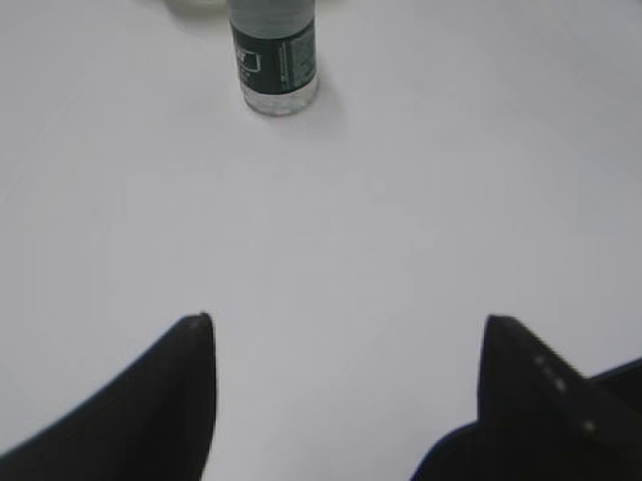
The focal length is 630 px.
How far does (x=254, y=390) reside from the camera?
1.173 ft

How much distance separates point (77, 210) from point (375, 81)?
9.37 inches

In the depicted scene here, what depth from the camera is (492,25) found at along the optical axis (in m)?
0.520

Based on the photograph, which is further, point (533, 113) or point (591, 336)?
point (533, 113)

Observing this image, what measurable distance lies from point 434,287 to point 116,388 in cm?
31.2

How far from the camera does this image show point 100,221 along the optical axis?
0.420 metres

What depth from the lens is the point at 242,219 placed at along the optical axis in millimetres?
418

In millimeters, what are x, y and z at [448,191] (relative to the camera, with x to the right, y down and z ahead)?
(87, -33, 427)

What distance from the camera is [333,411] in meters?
0.350

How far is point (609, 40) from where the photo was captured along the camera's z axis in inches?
19.99

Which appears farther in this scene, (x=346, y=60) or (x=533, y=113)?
(x=346, y=60)

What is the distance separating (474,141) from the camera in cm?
45.1

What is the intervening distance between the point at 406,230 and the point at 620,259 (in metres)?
0.134

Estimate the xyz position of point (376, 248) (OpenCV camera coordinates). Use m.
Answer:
(0.036, 0.005, 0.404)

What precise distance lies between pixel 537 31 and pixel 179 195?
1.060 feet

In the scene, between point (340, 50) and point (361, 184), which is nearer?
point (361, 184)

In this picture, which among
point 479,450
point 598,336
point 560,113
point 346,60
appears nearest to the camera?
point 479,450

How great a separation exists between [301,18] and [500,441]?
0.345 metres

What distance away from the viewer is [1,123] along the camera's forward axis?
0.468 meters

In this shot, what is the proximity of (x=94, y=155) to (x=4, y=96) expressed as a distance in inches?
3.94

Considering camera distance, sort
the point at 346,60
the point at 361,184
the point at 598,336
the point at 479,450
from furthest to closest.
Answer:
the point at 346,60 > the point at 361,184 > the point at 598,336 > the point at 479,450

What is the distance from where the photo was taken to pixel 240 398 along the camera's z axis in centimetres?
35.5

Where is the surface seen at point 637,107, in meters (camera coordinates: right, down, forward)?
(0.237, -0.100, 0.467)
